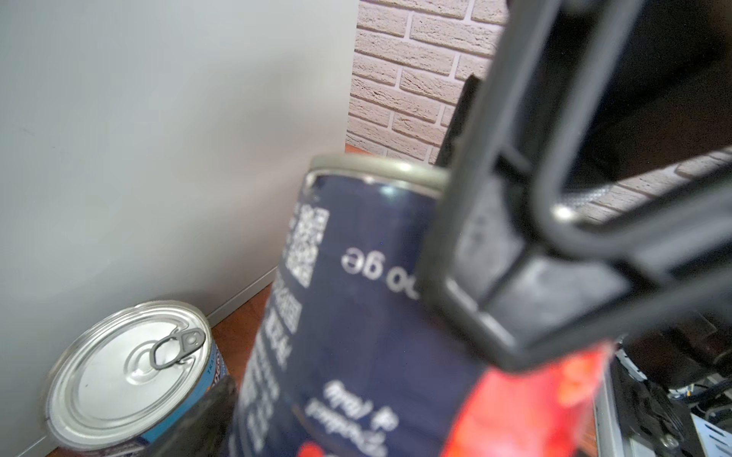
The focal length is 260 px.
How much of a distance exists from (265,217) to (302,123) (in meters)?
0.102

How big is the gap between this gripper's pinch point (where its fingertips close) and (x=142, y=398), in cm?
14.5

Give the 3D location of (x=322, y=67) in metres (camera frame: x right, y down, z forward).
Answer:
(-0.036, -0.158, 0.254)

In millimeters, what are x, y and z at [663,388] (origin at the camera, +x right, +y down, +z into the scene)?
(362, 166, 306)

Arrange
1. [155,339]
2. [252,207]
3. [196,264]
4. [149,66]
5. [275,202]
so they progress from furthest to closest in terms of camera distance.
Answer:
1. [275,202]
2. [252,207]
3. [196,264]
4. [155,339]
5. [149,66]

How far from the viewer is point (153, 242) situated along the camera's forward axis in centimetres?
20.1

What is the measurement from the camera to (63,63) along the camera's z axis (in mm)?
125

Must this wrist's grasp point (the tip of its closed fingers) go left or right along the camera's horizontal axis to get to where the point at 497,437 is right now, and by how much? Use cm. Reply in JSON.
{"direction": "right", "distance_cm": 2.3}

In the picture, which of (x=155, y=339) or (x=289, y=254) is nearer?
(x=289, y=254)

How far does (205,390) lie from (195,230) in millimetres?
122

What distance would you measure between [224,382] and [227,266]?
21.1cm

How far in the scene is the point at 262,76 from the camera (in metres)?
0.209

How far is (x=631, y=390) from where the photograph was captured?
0.308 m

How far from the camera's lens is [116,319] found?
0.582 ft

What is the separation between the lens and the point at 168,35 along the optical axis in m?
0.151

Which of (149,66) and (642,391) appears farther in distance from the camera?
(642,391)

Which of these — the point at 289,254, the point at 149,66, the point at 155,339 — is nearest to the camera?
the point at 289,254

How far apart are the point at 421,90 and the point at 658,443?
0.641 meters

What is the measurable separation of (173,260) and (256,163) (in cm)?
10.7

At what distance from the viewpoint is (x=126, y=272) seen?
19.4 cm

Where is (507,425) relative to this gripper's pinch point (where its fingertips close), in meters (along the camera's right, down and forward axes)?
(0.024, -0.023, -0.053)

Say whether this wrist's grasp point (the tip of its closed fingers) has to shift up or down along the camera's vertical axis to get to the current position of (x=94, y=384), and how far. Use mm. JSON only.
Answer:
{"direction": "down", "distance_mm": 30}

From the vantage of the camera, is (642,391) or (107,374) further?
(642,391)

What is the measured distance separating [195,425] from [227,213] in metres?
0.204

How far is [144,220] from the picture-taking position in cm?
18.7

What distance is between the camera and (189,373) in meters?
0.164

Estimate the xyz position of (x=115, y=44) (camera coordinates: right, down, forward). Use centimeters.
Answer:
(-12.8, -9.6, 13.6)
